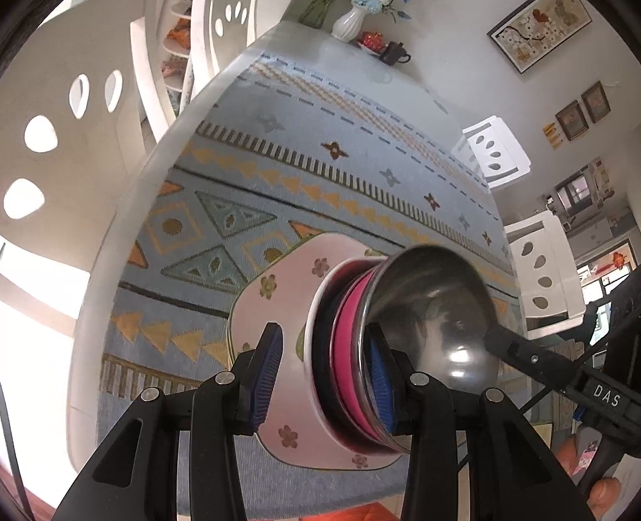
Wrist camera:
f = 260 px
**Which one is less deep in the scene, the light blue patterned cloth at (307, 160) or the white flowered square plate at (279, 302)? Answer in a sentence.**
Between the white flowered square plate at (279, 302) and the light blue patterned cloth at (307, 160), the nearer to the camera turns out to be the white flowered square plate.

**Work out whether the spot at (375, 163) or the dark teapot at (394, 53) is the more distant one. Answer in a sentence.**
Of the two, the spot at (375, 163) and the dark teapot at (394, 53), the farther is the dark teapot at (394, 53).

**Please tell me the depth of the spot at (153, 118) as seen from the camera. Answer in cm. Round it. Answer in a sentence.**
Measured from the camera, the spot at (153, 118) is 30cm away.

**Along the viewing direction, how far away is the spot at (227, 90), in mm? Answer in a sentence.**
Measured from the camera, the spot at (227, 90) is 304mm away.

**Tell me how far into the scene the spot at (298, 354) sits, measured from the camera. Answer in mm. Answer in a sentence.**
The camera sees the spot at (298, 354) at a depth of 172mm.

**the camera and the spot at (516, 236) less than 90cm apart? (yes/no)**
Yes.

